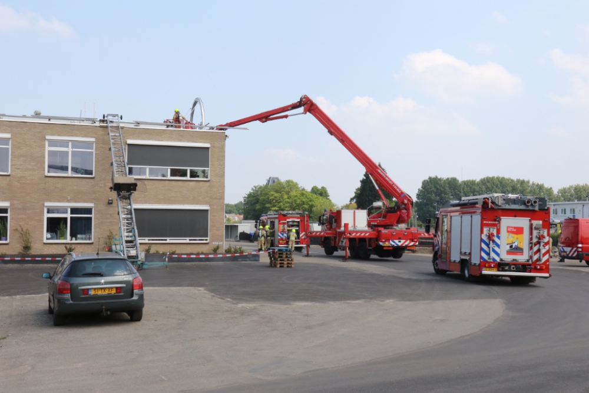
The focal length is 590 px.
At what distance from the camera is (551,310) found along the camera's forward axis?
13.8 meters

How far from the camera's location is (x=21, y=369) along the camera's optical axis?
7.85 metres

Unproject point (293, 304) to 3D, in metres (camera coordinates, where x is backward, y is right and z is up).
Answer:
(-14.27, -0.02, -2.62)

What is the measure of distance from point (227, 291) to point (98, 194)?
1517 centimetres

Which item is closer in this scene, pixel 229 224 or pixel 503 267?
pixel 503 267

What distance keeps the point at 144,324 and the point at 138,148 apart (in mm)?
19819

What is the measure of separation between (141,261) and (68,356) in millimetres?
15857

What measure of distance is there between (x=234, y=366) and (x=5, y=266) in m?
21.6

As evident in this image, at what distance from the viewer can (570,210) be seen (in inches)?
3115

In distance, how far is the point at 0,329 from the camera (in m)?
10.9

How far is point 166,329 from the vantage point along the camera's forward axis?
10945mm

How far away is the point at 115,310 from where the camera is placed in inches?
440

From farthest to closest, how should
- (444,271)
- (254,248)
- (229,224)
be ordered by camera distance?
1. (229,224)
2. (254,248)
3. (444,271)

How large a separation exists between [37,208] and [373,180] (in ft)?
57.0

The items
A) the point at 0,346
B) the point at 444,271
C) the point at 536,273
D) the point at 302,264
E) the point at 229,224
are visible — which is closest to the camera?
the point at 0,346

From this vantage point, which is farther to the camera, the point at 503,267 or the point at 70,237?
the point at 70,237

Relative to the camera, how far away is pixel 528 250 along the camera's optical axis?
19.3m

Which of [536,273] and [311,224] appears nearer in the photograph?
[536,273]

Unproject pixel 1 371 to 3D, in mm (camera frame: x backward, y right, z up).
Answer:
(-7727, -3834, -2289)

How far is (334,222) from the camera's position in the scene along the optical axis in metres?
35.7

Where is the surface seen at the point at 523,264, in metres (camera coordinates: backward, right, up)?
(-19.28, 7.47, -2.23)

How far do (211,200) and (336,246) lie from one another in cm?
854

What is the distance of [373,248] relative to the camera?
32656mm
